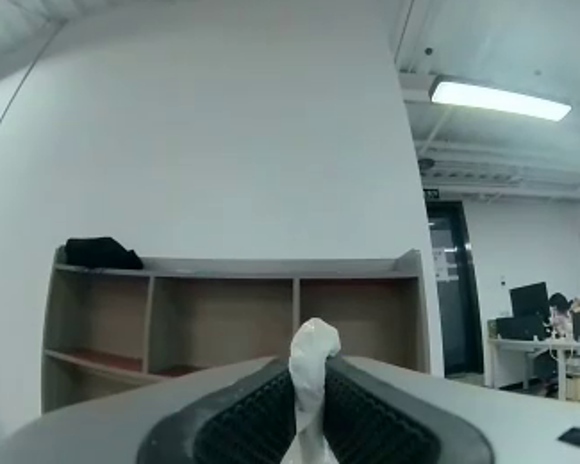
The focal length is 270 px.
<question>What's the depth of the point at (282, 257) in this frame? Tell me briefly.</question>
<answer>66.9cm or so.</answer>
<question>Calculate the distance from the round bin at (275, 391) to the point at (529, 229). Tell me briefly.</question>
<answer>I can't tell, because I don't see any round bin.</answer>
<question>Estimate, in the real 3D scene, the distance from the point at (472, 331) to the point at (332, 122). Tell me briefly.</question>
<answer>Close to 349.6cm.</answer>
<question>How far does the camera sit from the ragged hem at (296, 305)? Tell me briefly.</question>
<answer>This image doesn't seem to have a ragged hem in it.</answer>
